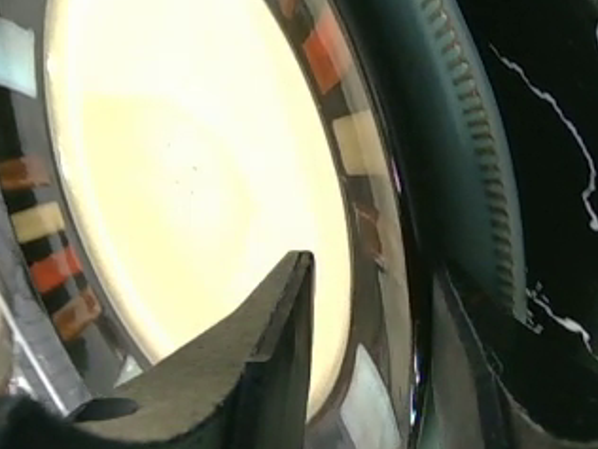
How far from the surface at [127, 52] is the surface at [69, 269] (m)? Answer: 0.10 m.
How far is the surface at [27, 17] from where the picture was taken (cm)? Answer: 26 cm.
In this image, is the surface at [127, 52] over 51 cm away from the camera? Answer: Nope.
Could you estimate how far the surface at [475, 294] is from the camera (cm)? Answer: 12 cm.
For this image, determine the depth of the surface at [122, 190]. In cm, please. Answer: 27 cm.
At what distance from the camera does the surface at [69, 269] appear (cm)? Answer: 29 cm.
